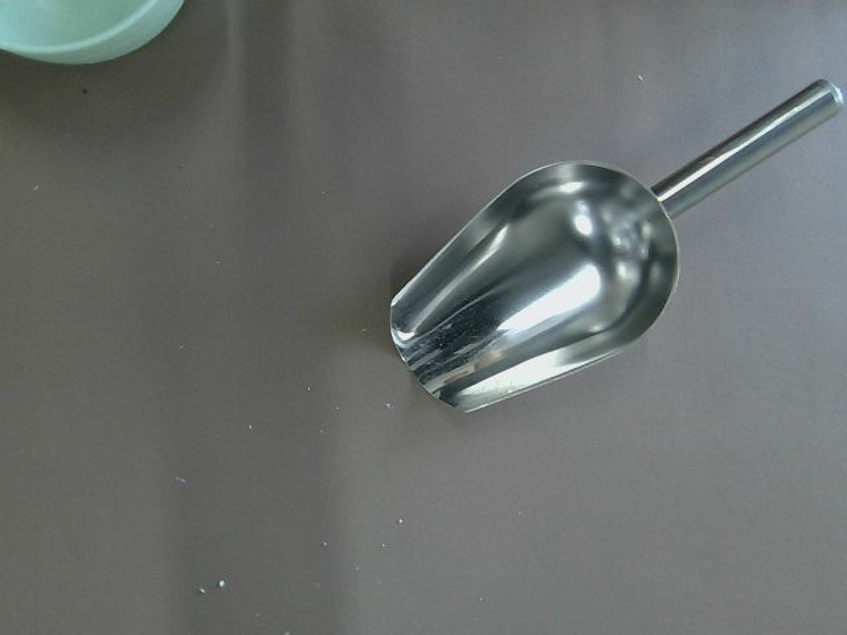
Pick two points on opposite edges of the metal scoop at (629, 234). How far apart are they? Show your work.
True span ≈ 7.9 cm
Edges: (568, 162), (673, 287)
Span in the image = √((673 − 568)² + (287 − 162)²) = 163 px
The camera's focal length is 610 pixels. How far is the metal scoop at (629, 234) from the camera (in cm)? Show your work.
Depth = focal length × true span ÷ span in the image = 610 × 7.9 ÷ 163 = 29.6 cm
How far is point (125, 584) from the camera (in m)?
0.33
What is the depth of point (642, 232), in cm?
30.0
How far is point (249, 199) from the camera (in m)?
0.33
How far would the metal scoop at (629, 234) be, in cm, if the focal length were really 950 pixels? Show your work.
Depth = focal length × true span ÷ span in the image = 950 × 7.9 ÷ 163 = 46.0 cm
